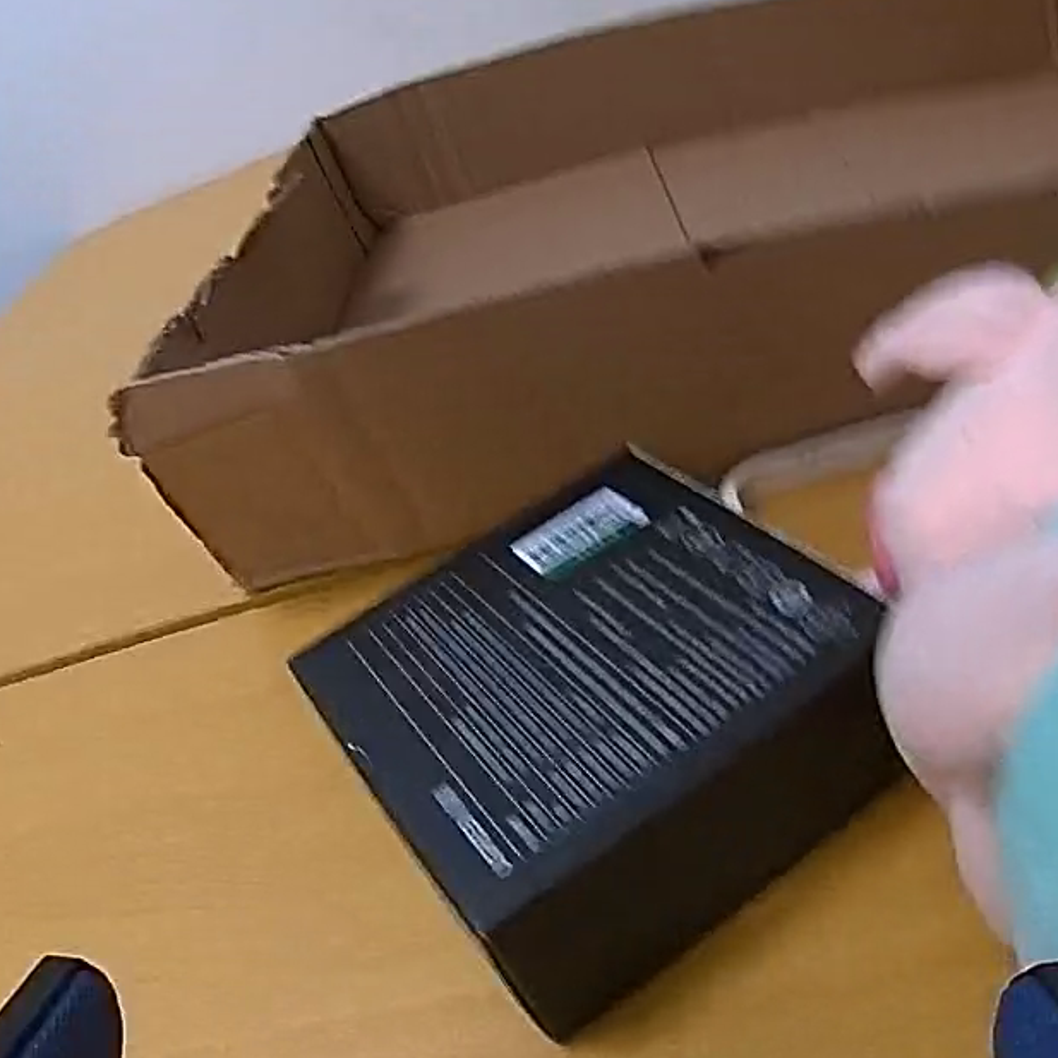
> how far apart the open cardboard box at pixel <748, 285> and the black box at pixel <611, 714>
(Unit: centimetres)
Around 12.0 centimeters.
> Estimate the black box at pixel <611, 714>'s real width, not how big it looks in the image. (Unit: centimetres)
Around 9.6 centimeters.
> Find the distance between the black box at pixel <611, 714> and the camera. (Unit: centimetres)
Around 19.7 centimeters.
